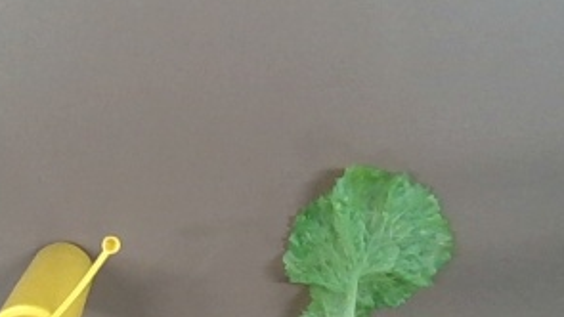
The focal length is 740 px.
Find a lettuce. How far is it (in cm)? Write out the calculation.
Pixel: (366, 262)
Edge pixels: (291, 229), (400, 304)
Apparent span = sqrt((400 - 291)^2 + (304 - 229)^2) = 132 px
True span ≈ 10.2 cm
Distance from the camera = focal length * true span / apparent span = 740 * 10.2 / 132 = 57.2 cm
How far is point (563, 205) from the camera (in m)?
0.556
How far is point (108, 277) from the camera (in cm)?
56.4
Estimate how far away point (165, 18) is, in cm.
52.4
